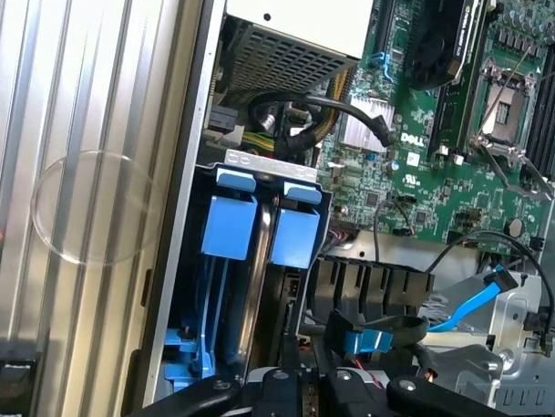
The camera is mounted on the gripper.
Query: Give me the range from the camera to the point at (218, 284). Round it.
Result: 19 centimeters
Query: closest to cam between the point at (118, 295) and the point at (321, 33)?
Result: the point at (321, 33)
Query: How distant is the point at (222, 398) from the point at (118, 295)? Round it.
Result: 23 centimeters
